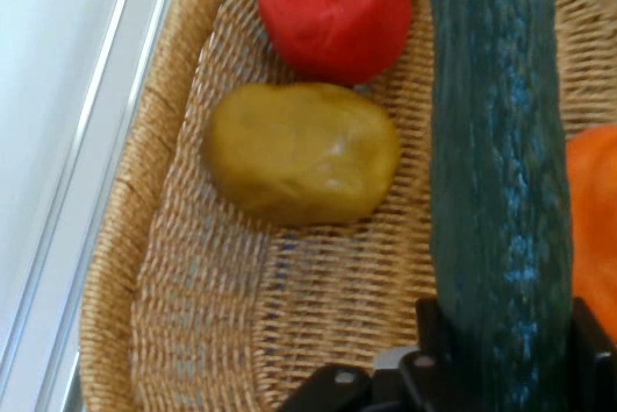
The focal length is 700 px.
Tell me the actual length of the brownish-yellow potato. Measure in meters. -> That's around 0.09 m.
Quick check: width of the brownish-yellow potato? Measure in meters. -> That'd be about 0.06 m.
i need the depth for the red tomato
Measure in meters. -> That's 0.31 m.
In terms of depth, which comes first from the camera: the brownish-yellow potato or the cucumber? -> The cucumber is nearer the lens.
